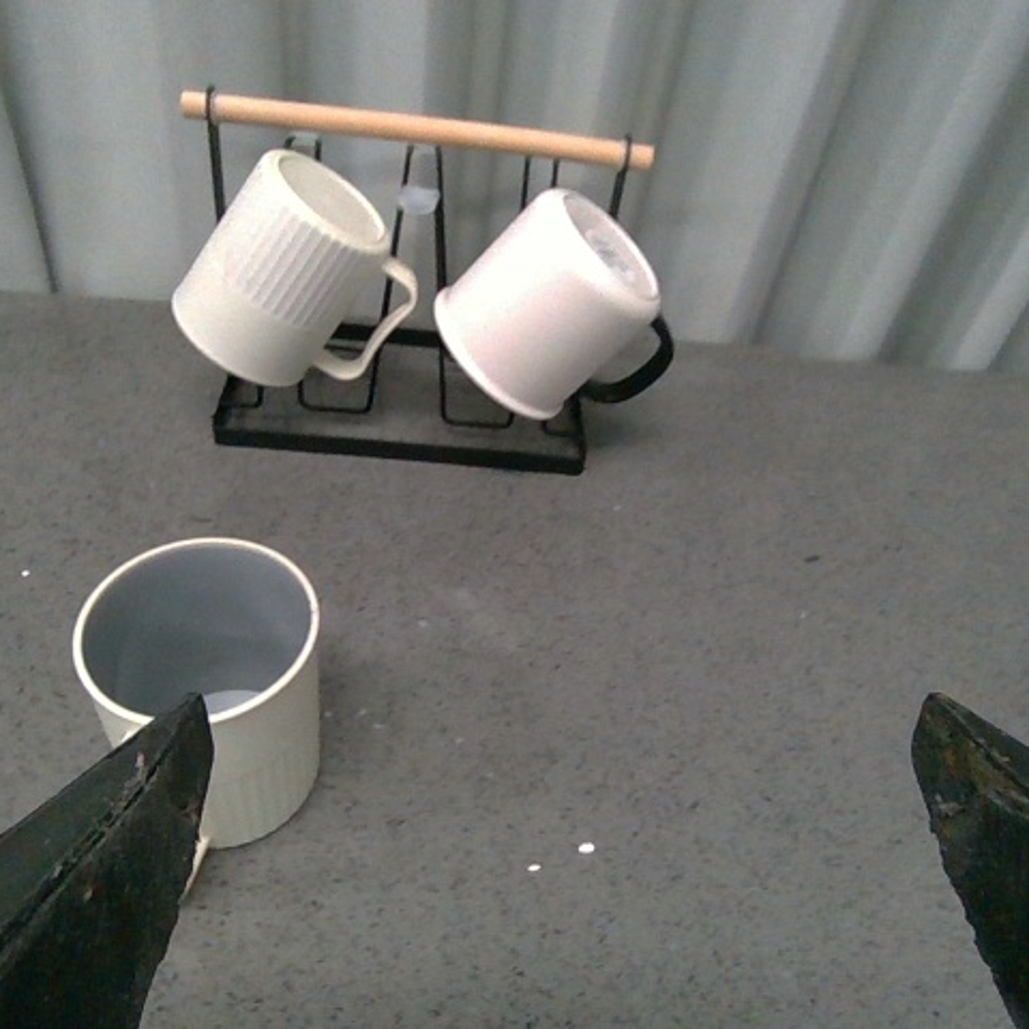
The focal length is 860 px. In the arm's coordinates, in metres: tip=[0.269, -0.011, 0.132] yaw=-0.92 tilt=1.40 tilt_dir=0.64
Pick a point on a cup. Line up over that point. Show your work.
Cup: at (296, 245)
Where the gripper would land: below the image
Error right in the image ~ -0.090 m
Error up in the image ~ 0.334 m
Image right, in the arm's axes = (cos(yaw), sin(yaw)) = (cos(-0.92), sin(-0.92)) = (0.606, -0.796)
Image up, in the arm's axes = (-sin(yaw), cos(yaw)) = (0.796, 0.606)
Move = error right * image right + error up * image up = -0.090 * (0.606, -0.796) + 0.334 * (0.796, 0.606) = (0.211, 0.274) m
New position = tip + move = (0.269, -0.011) + (0.211, 0.274) = (0.480, 0.263) m
Distance to move = sqrt(0.211**2 + 0.274**2) = 0.346 m
Lined up already (within 0.02 m)? 0.346 >= 0.02, so no
